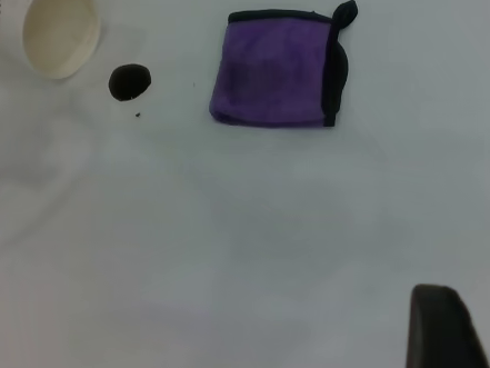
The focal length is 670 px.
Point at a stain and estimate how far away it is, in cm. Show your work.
Pixel: (130, 80)
Endpoints: (109, 82), (150, 82)
Apparent size = 150 − 109 = 41 px
True size ≈ 3.7 cm
Distance = focal length × true size / apparent size = 670 × 3.7 / 41 = 60.5 cm
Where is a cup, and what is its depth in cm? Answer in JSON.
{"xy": [43, 23], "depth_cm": 59.6}
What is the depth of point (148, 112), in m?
0.591
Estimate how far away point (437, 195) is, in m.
0.530
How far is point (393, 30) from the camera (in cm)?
62.3
